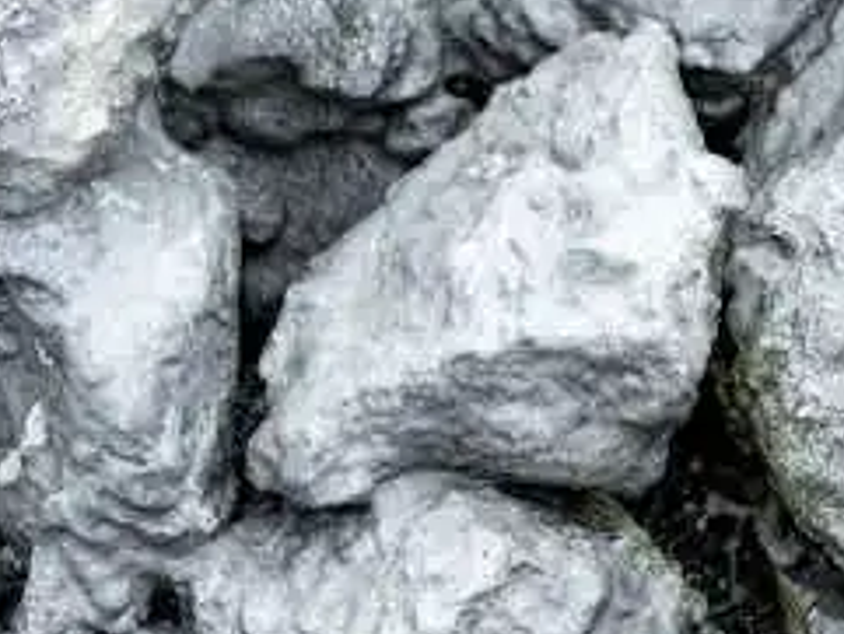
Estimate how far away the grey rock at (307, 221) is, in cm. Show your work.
Edges: (210, 163), (404, 163)
Physical size ≈ 22.2 cm
Apparent size = 404 - 210 = 194 px
Focal length ≈ 2340 px
Distance = focal length · physical size / apparent size = 2340 · 22.2 / 194 = 267.8 cm
